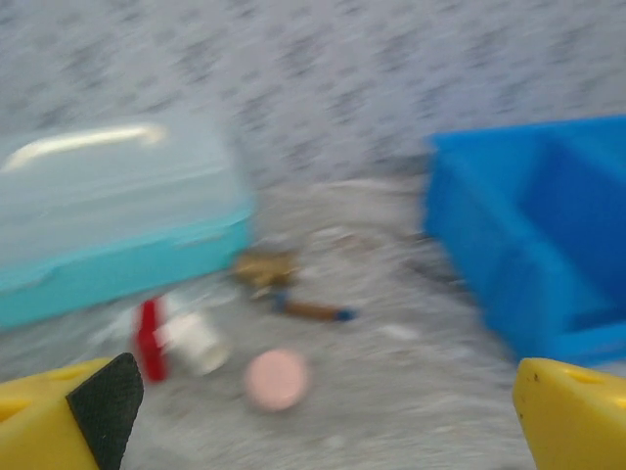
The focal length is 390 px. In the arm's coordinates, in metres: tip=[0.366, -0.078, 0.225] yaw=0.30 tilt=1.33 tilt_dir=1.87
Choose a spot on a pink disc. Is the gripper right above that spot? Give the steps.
Pink disc: pixel (277, 379)
Going straight down, the gripper lands: below the picture
Offset right in the picture ≈ -0.033 m
Offset up in the picture ≈ 0.111 m
Picture right, in the arm's axes = (cos(yaw), sin(yaw)) = (cos(0.30), sin(0.30)) = (0.955, 0.296)
Picture up, in the arm's axes = (-sin(yaw), cos(yaw)) = (-0.296, 0.955)
Move = offset right × picture right + offset up × picture up = -0.033 × (0.955, 0.296) + 0.111 × (-0.296, 0.955) = (-0.064, 0.096) m
Target = tip + move = (0.366, -0.078) + (-0.064, 0.096) = (0.302, 0.018) m
Distance to move = √((-0.064)² + 0.096²) = 0.115 m
Lined up (within 0.02 m)? 0.115 ≥ 0.02, so no
